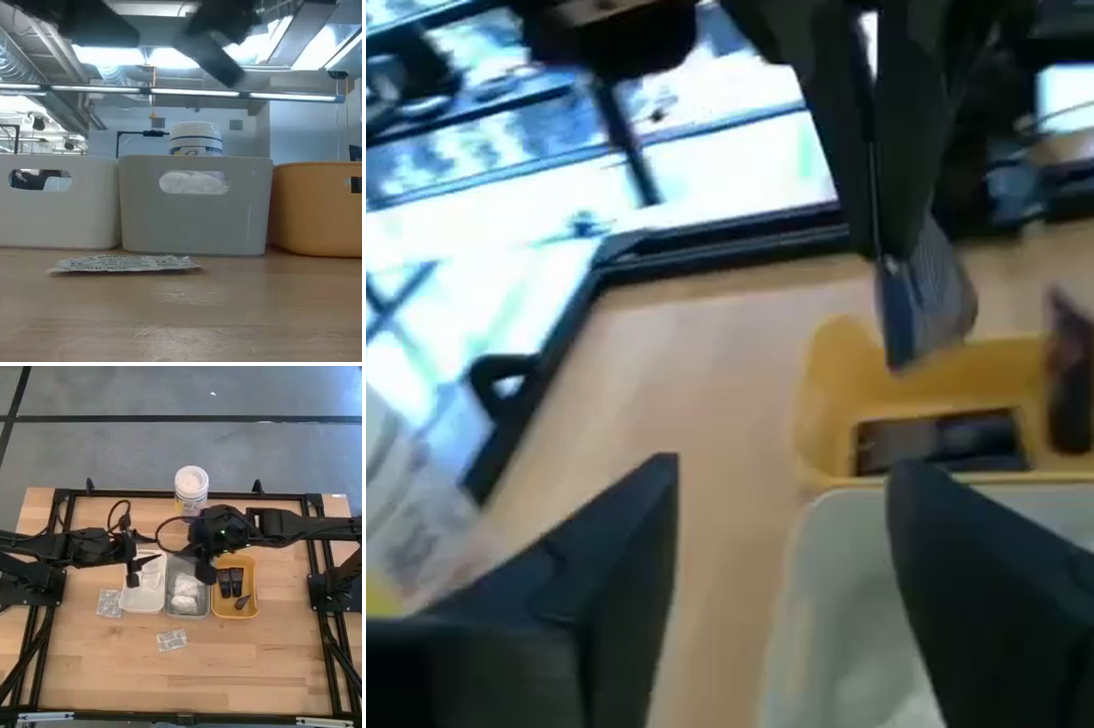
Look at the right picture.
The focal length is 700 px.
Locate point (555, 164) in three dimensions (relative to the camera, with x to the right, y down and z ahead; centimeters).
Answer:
(-90.0, -103.1, 357.1)

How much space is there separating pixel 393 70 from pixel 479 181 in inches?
61.71

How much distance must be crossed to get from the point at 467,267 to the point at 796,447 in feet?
10.039

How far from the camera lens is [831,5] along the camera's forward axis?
5.66 inches

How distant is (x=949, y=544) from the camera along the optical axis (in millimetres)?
83

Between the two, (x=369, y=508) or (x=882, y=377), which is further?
(x=882, y=377)

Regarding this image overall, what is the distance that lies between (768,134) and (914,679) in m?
2.922

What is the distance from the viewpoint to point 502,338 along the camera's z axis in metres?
2.535

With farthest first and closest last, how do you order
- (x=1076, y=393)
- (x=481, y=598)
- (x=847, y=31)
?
(x=1076, y=393) → (x=847, y=31) → (x=481, y=598)

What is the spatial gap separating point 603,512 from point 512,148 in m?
3.812

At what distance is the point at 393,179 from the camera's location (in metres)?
3.718

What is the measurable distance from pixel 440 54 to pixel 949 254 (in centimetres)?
239.8

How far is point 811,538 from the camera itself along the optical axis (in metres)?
0.334

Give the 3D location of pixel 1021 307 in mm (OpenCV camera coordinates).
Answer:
(219, -42, 524)

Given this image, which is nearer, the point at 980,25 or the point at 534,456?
the point at 980,25

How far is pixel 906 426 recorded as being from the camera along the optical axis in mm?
441

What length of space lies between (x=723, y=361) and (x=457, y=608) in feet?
1.693

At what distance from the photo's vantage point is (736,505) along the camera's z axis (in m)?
0.453

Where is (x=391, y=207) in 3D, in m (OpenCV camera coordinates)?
(-1.898, -0.875, 3.833)

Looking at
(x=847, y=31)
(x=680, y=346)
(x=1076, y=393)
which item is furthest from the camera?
(x=680, y=346)

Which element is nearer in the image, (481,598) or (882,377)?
(481,598)

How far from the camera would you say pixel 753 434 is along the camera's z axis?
0.499m

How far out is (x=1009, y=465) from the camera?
386 millimetres
